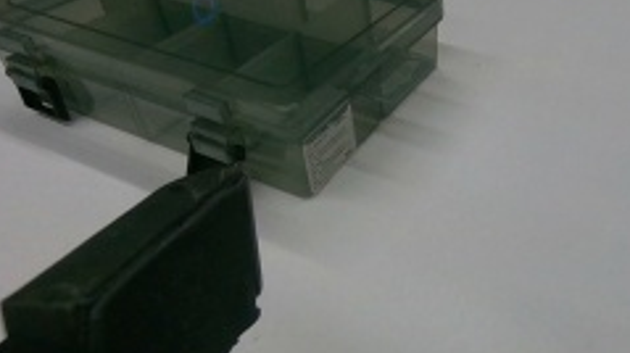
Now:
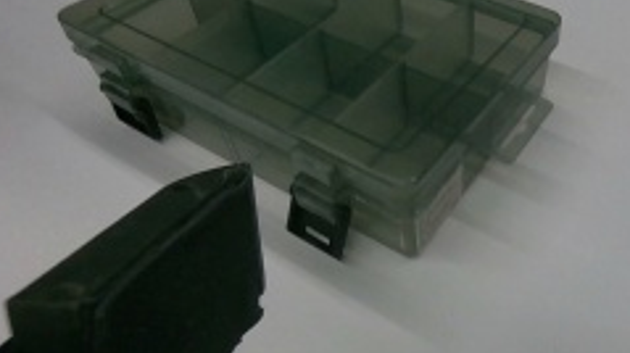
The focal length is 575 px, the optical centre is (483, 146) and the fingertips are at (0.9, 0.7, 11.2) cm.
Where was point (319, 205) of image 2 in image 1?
[214, 148]
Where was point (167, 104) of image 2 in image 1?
[75, 87]
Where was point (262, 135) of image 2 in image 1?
[159, 91]
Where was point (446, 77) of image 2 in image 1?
[339, 42]
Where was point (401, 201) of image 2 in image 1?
[288, 128]
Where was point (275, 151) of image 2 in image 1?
[173, 107]
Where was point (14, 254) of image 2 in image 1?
out of view
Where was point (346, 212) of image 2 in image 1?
[240, 151]
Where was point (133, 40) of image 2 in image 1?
[40, 22]
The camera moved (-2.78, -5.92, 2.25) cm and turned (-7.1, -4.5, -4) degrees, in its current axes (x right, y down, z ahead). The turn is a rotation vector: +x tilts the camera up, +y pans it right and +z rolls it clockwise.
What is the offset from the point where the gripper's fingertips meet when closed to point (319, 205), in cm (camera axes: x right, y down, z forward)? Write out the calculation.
Match in image 1: (214, 148)
Lens distortion: small
With the camera's turn undone = (214, 148) rotated by (7.1, 4.5, 4) degrees = (268, 61)
Parallax in y = 61 − 205 = -144 px
Pixels from centre = 61 − 146 = -85 px
Depth = (focal length × move down − pixels from centre × move ahead) / parallax = (575 × (-5.92) − (-85) × 2.25) / (-144) = (-3404 − (-191.25)) / (-144) = -3212.75 / (-144) = 22.3 cm
Right of the camera = (x − centre x) × depth / focal length = (319 − 483) × 22.3 / 575 = -6.4 cm
Down from the camera = (y − centre y) × depth / focal length = (205 − 146) × 22.3 / 575 = 2.3 cm
From the fingertips = (right, down, depth) − fingertips = (-6.4, 2.3, 22.3) − (0.9, 0.7, 11.2) = (-7.3, 1.6, 11.1) cm
Is that point where the fingertips would close? no
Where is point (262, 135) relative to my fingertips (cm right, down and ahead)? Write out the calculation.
Match in image 1: (159, 91)
Lens distortion: small
With the camera's turn undone = (159, 91) rotated by (7.1, 4.5, 4) degrees = (217, 1)
Parallax in y = 1 − 135 = -134 px
Pixels from centre = 1 − 146 = -145 px
Depth = (focal length × move down − pixels from centre × move ahead) / parallax = (575 × (-5.92) − (-145) × 2.25) / (-134) = (-3404 − (-326.25)) / (-134) = -3077.75 / (-134) = 23.0 cm
Right of the camera = (x − centre x) × depth / focal length = (262 − 483) × 23.0 / 575 = -8.8 cm
Down from the camera = (y − centre y) × depth / focal length = (135 − 146) × 23.0 / 575 = -0.4 cm
From the fingertips = (right, down, depth) − fingertips = (-8.8, -0.4, 23.0) − (0.9, 0.7, 11.2) = (-9.7, -1.1, 11.8) cm
Is that point where the fingertips would close? no
